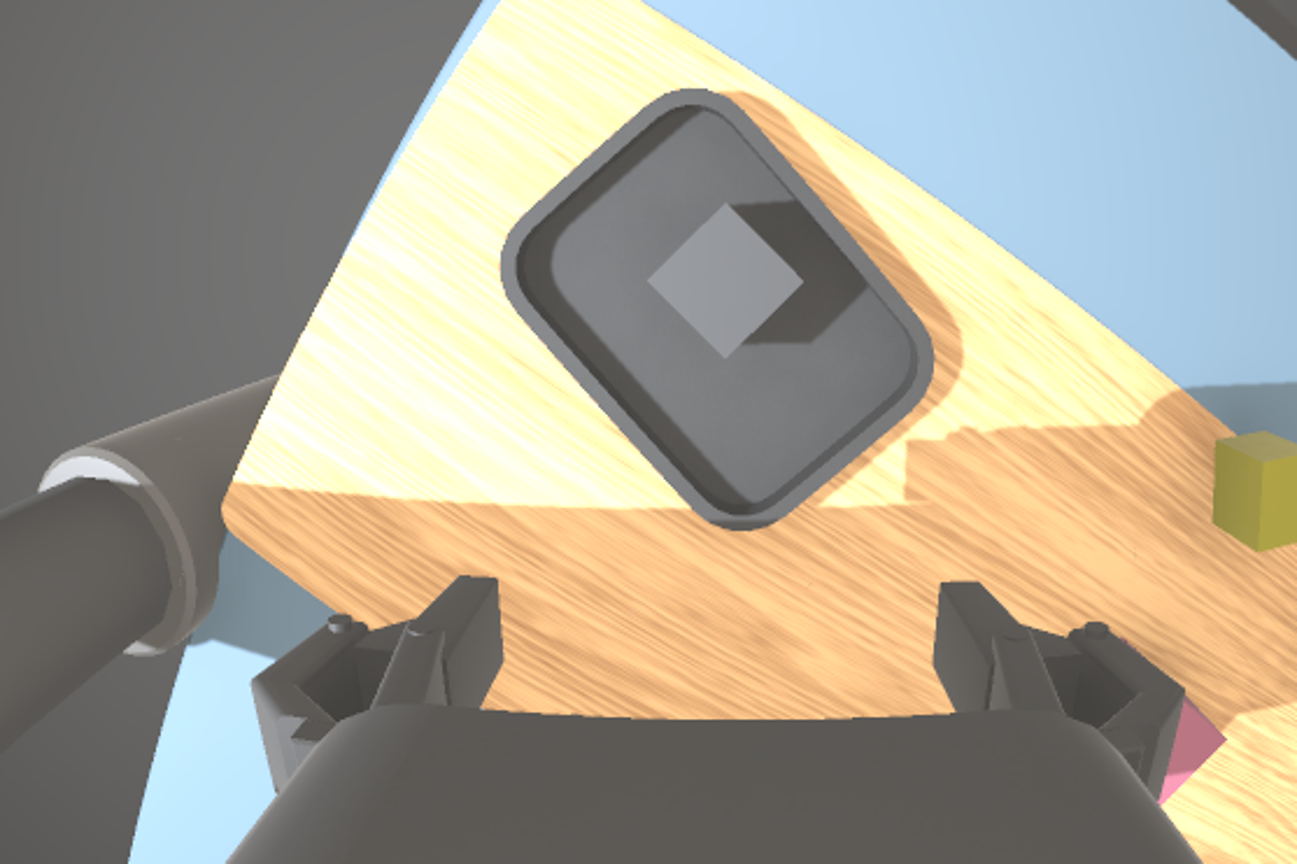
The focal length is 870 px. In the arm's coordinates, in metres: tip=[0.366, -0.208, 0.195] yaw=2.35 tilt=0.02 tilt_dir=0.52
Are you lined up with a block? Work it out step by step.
Block: at (725, 280)
Going straight down, the gripper lands at: (721, 464)
Offset right in the picture ≈ 0.000 m
Offset up in the picture ≈ 0.064 m
Picture right, in the arm's axes = (cos(yaw), sin(yaw)) = (cos(2.35), sin(2.35)) = (-0.703, 0.711)
Picture up, in the arm's axes = (-sin(yaw), cos(yaw)) = (-0.711, -0.703)
Move = offset right * picture right + offset up * picture up = 0.000 * (-0.703, 0.711) + 0.064 * (-0.711, -0.703) = (-0.046, -0.045) m
Goal = tip + move = (0.366, -0.208) + (-0.046, -0.045) = (0.320, -0.253) m
Distance to move = sqrt((-0.046)^2 + (-0.045)^2) = 0.064 m
Lined up (within 0.02 m)? 0.064 >= 0.02, so no
